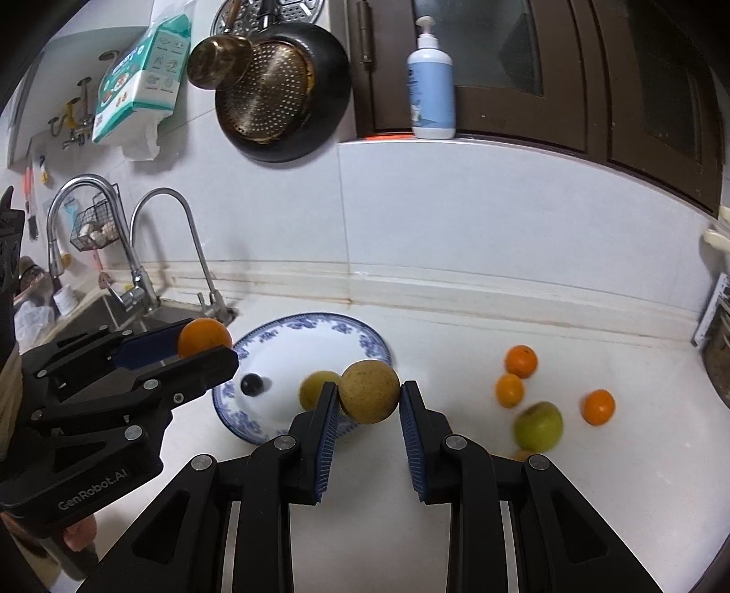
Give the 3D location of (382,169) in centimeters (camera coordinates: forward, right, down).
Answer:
(33.8, 1.8, -19.1)

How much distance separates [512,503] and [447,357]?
0.283 m

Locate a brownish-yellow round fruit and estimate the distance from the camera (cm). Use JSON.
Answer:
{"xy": [370, 398], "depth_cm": 10.8}

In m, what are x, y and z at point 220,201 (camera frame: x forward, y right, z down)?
(0.429, -0.269, -0.203)

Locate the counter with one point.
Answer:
(593, 479)

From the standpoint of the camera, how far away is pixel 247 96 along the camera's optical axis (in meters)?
0.270

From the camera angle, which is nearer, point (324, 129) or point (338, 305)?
point (324, 129)

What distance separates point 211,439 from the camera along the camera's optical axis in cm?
24.5

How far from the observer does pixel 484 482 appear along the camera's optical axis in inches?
2.33

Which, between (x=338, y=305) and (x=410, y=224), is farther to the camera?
(x=338, y=305)

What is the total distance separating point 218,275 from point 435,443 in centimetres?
55.6

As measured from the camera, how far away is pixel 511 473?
65 mm

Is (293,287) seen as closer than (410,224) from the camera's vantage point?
No

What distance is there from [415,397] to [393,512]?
15.3cm

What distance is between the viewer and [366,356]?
33.6 centimetres

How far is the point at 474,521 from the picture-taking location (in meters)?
0.047

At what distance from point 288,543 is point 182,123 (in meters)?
0.604

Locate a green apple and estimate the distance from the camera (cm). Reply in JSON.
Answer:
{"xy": [539, 427], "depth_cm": 19.7}

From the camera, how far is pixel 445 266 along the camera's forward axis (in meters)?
0.394

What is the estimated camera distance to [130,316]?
19.48 inches
